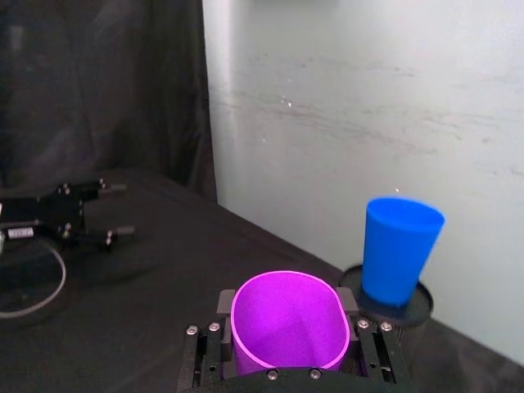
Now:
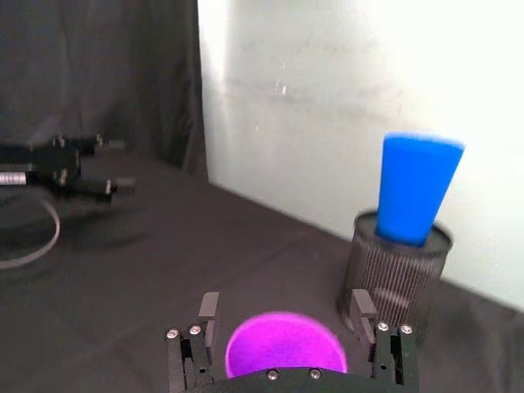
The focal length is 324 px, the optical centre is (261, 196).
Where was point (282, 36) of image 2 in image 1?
[288, 51]
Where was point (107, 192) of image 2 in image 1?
[108, 243]
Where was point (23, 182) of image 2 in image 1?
[31, 235]
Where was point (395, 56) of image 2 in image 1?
[399, 76]
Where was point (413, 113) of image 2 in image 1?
[417, 135]
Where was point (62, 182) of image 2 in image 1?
[66, 235]
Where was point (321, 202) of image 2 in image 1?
[326, 216]
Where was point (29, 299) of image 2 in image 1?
[39, 345]
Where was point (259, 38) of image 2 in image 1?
[264, 52]
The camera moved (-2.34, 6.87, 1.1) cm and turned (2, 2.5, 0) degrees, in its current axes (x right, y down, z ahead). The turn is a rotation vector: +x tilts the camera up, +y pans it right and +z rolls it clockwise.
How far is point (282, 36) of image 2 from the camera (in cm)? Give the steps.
In image 1: (288, 51)
Lens distortion: small
With the camera's turn undone = (288, 51) rotated by (-2, -2.5, 0) degrees = (274, 65)
Shift in y = 65 - 36 = 29 px
Pixels from centre = 65 - 196 = -131 px
Depth = (focal length * move down - pixels from centre * move ahead) / shift = (324 * 6.87 - (-131) * 1.1) / 29 = (2225.88 - (-144.1)) / 29 = 2369.98 / 29 = 81.7 cm
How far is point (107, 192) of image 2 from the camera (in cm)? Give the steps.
In image 1: (108, 243)
Lens distortion: small
With the camera's turn undone = (108, 243) rotated by (-2, -2.5, 0) degrees = (89, 256)
Shift in y = 256 - 192 = 64 px
Pixels from centre = 256 - 196 = 60 px
Depth = (focal length * move down - pixels from centre * move ahead) / shift = (324 * 6.87 - 60 * 1.1) / 64 = (2225.88 - 66) / 64 = 2159.88 / 64 = 33.7 cm
